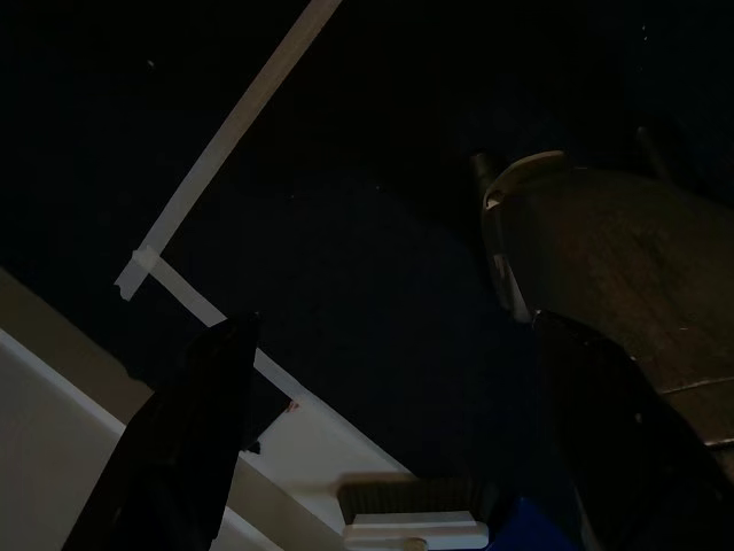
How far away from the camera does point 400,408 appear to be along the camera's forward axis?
1.565 ft

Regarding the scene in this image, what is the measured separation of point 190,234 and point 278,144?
0.120 meters

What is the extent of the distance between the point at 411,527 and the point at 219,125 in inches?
17.07

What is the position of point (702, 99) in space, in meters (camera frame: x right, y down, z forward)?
(0.273, -0.144, 0.383)

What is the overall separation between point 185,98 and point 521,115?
11.47 inches

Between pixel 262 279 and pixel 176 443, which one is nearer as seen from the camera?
pixel 176 443

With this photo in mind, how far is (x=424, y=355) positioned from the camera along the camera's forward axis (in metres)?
0.461

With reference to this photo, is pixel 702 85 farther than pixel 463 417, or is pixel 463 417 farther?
pixel 463 417

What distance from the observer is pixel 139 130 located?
0.416m

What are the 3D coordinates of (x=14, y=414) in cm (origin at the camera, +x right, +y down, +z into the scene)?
(-29.6, 11.6, 38.6)

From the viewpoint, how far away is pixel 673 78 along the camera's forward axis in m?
0.380

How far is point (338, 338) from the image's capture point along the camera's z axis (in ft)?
1.511

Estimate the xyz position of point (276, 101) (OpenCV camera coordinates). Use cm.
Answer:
(-8.2, -15.0, 40.6)

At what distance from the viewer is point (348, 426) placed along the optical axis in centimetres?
48.6

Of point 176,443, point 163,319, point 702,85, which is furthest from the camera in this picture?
point 163,319

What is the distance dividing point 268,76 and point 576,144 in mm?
270

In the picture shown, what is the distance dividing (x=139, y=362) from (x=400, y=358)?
26.5 centimetres

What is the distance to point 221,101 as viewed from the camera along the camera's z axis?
408mm

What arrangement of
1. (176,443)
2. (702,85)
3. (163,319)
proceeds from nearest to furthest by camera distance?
(176,443), (702,85), (163,319)

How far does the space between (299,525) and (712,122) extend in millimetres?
544

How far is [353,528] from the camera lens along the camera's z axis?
0.485 metres

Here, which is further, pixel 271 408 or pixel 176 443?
pixel 271 408

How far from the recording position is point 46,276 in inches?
17.80
